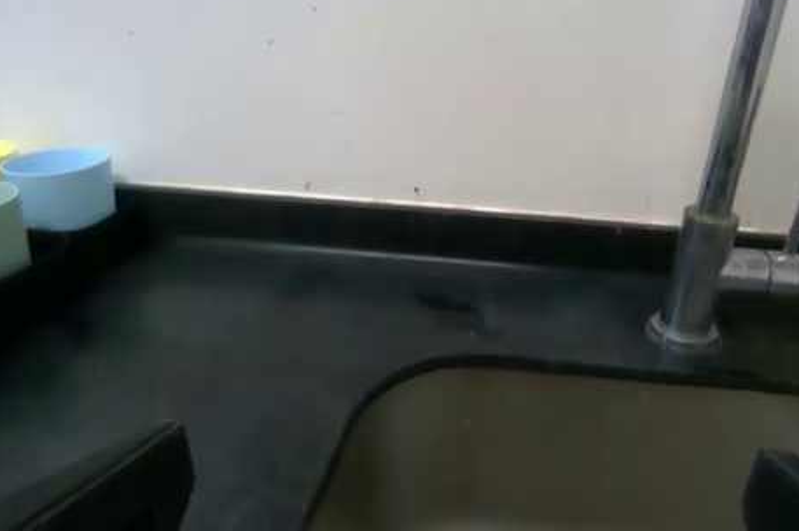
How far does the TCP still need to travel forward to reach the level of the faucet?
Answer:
28.4 cm
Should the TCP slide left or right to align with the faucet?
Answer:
right
